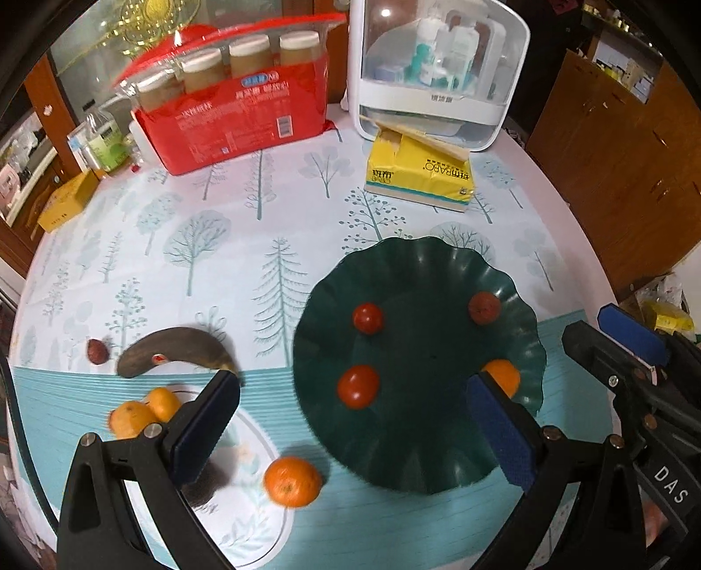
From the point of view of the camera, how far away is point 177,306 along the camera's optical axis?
0.838 feet

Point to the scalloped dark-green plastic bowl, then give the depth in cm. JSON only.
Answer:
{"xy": [524, 351], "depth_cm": 22.1}

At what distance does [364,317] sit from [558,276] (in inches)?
10.95

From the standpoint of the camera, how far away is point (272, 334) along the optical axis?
24.6 cm

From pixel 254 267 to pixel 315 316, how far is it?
3.93 inches

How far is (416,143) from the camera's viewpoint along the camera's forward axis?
0.963 ft

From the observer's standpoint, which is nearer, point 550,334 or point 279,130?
point 550,334

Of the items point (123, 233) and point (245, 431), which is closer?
point (245, 431)

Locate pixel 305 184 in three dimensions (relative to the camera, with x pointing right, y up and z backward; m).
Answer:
(-0.060, 0.135, -0.343)

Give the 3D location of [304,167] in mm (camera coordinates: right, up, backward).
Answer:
(-65, 169, -361)

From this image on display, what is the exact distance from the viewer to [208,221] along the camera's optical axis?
0.31 m

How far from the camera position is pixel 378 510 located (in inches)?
6.77

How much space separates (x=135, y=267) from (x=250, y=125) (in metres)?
0.26

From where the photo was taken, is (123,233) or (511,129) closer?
(123,233)

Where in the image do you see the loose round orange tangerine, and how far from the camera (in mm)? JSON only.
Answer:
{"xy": [292, 481], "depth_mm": 157}

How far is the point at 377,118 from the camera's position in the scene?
1.148 ft

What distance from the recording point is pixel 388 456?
0.19 m

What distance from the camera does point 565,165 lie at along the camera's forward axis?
50.05 inches

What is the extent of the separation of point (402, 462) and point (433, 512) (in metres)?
0.07
